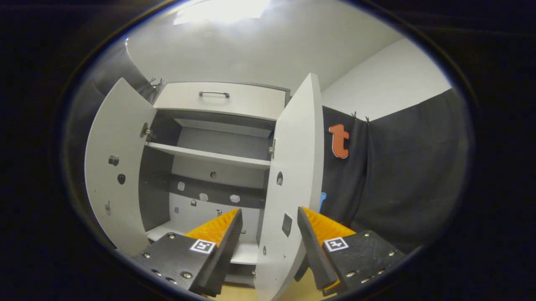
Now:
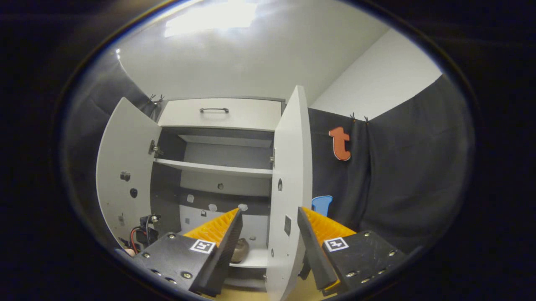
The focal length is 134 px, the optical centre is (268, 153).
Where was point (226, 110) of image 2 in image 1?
[227, 95]
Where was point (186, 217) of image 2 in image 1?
[175, 206]
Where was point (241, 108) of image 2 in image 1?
[243, 94]
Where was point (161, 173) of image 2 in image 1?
[151, 158]
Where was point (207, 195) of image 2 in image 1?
[199, 183]
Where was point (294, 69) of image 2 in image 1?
[300, 63]
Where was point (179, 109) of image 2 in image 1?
[177, 92]
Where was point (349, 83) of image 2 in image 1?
[354, 83]
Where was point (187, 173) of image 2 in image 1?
[180, 159]
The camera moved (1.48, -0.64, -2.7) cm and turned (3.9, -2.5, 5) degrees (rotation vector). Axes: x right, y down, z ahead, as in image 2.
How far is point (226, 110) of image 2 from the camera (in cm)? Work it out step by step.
In image 1: (227, 95)
Lens distortion: too large to triangulate
Depth ≈ 45.7 cm
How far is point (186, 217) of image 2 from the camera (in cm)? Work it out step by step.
In image 1: (175, 206)
Lens distortion: too large to triangulate
Depth ≈ 56.6 cm
